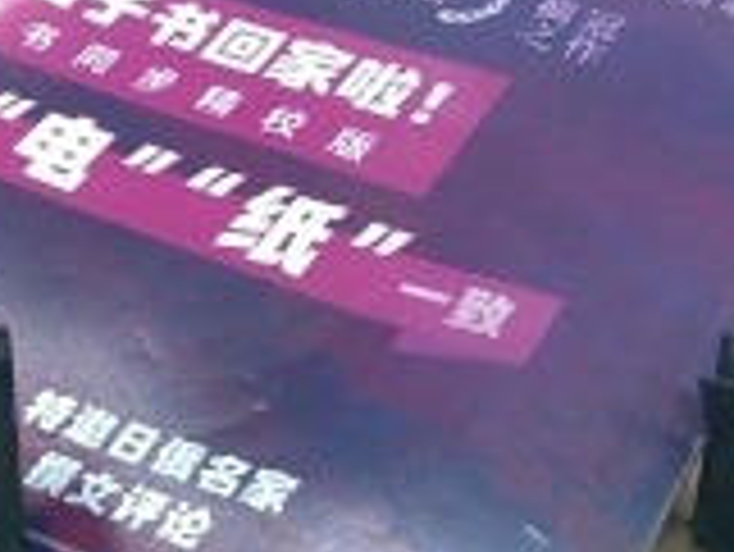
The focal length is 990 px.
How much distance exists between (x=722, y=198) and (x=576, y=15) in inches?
1.38

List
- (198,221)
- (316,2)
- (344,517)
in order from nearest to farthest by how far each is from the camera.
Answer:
1. (344,517)
2. (198,221)
3. (316,2)

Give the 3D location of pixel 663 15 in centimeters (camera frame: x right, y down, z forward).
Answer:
(4.0, -3.5, 14.1)

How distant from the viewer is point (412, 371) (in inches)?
4.28

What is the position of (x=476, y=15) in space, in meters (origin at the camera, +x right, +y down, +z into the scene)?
(0.015, -0.036, 0.141)

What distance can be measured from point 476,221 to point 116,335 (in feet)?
0.146

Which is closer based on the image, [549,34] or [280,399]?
[280,399]

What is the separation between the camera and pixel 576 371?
0.357 ft

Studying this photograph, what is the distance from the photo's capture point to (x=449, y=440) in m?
0.104

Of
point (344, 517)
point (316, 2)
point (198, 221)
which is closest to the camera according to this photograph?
point (344, 517)

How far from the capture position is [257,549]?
97 millimetres

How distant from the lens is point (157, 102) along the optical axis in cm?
13.2

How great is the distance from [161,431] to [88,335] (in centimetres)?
1.6

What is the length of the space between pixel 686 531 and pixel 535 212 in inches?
1.57

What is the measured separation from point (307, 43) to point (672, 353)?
0.064m

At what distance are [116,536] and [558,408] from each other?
1.88 inches

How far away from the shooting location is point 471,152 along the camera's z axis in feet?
0.416

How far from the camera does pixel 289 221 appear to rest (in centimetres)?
12.1

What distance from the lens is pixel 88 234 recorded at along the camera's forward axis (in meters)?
0.120

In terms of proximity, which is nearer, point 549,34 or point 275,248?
point 275,248

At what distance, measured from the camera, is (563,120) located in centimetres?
13.0

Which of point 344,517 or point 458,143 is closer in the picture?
point 344,517

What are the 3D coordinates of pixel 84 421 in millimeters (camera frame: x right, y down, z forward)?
(-31, 16, 105)
